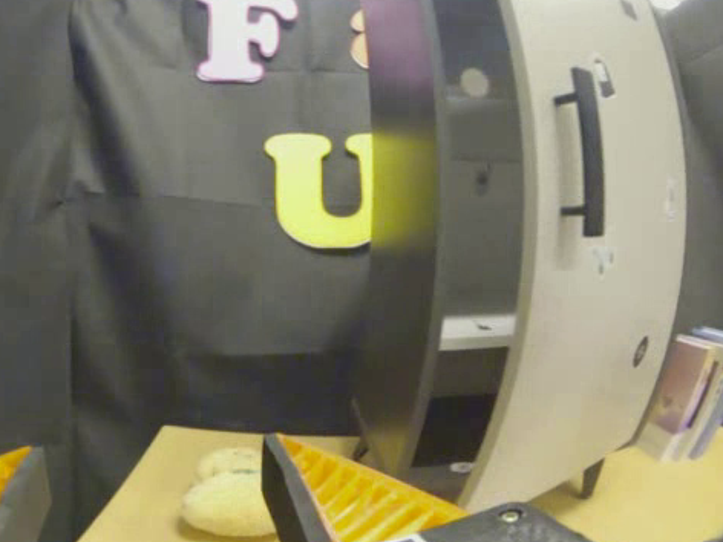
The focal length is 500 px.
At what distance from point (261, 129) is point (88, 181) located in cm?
48.7

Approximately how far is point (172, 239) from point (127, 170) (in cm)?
24.0

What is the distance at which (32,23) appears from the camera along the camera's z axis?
82.8 centimetres

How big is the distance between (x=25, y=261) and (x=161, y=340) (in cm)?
42.8

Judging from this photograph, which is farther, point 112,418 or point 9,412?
point 112,418

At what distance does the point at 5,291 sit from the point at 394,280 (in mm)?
736

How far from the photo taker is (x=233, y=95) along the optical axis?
118.5 centimetres

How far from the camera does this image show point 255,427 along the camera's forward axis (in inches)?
48.65

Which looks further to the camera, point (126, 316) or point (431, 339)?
point (126, 316)

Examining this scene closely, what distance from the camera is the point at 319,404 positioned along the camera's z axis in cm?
128.7

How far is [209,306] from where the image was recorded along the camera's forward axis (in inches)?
46.56

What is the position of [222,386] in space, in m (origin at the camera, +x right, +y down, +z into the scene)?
(-0.333, 0.345, 1.211)

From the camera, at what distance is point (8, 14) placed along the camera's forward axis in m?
0.728

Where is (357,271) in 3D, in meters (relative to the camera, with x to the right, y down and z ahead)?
(-0.009, 0.002, 1.295)

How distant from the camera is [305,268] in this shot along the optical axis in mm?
1248

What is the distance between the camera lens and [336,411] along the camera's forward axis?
4.270ft

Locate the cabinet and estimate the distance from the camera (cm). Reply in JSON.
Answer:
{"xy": [408, 170], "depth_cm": 72.3}
